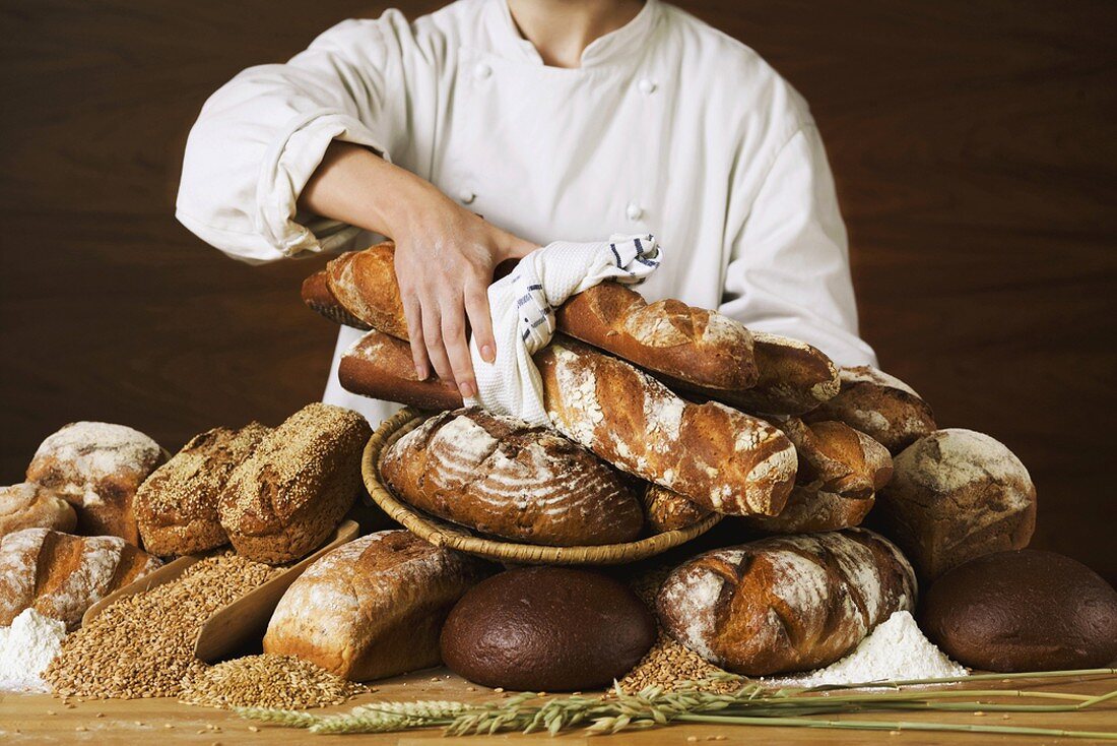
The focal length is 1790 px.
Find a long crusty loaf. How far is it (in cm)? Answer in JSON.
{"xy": [578, 319], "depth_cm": 161.5}
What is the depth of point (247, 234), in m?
1.859
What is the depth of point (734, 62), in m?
2.113
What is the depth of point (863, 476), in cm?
158.6
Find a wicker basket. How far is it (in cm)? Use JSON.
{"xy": [499, 546], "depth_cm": 152.8}
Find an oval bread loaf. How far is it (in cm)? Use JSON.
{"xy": [785, 600], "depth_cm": 151.8}
